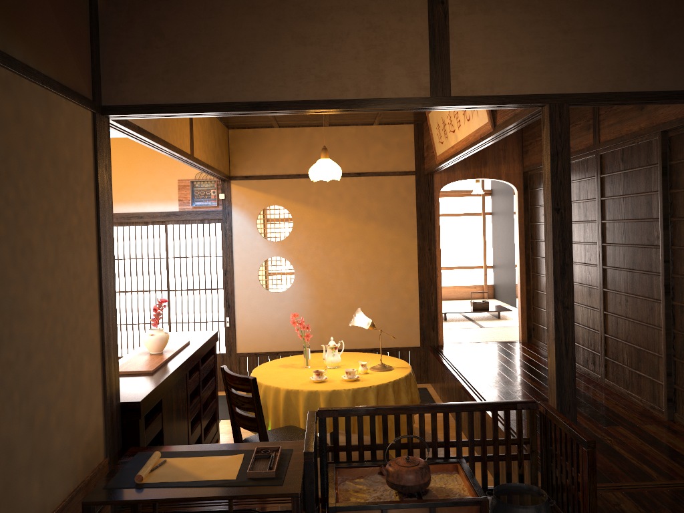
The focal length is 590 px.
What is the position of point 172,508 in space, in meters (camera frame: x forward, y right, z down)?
(3.02, -0.86, 1.37)

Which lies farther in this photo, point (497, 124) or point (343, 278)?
point (343, 278)

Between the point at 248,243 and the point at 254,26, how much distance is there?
410cm

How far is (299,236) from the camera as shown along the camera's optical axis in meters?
6.87

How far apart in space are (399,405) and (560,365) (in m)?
0.85

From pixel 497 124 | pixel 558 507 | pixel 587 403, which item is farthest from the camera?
pixel 587 403

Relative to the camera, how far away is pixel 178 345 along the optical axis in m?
4.50

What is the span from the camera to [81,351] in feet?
8.74

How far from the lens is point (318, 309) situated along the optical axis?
6891mm

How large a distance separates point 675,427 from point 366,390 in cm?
209

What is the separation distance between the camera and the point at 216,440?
518 cm

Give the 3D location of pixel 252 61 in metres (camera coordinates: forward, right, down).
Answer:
(2.97, -0.45, -0.89)

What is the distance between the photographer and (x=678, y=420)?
4041mm

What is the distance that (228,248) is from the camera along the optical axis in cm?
685

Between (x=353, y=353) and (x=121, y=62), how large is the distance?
3359 millimetres

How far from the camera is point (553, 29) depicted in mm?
3005

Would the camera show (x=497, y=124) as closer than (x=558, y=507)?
No

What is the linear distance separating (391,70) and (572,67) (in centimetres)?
92

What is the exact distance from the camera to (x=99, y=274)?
289 cm

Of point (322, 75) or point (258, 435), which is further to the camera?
point (258, 435)

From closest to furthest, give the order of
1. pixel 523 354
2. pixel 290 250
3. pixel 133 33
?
pixel 133 33, pixel 523 354, pixel 290 250

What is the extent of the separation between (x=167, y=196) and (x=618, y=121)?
4742mm

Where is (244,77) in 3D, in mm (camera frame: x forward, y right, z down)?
(2973, -488, -814)
